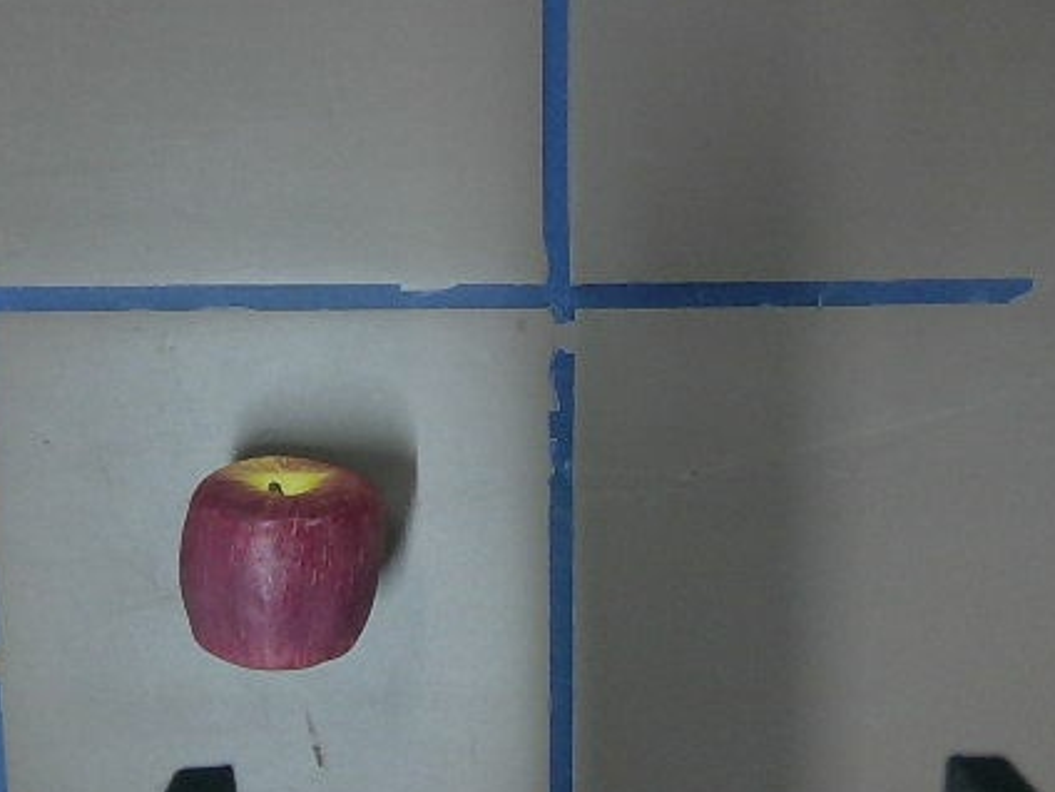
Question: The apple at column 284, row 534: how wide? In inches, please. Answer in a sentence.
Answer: The estimated width of the apple at column 284, row 534 is 2.8 inches.

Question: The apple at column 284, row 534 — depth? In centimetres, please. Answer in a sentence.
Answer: In this image, the depth of the apple at column 284, row 534 is roughly 40.3 centimetres.

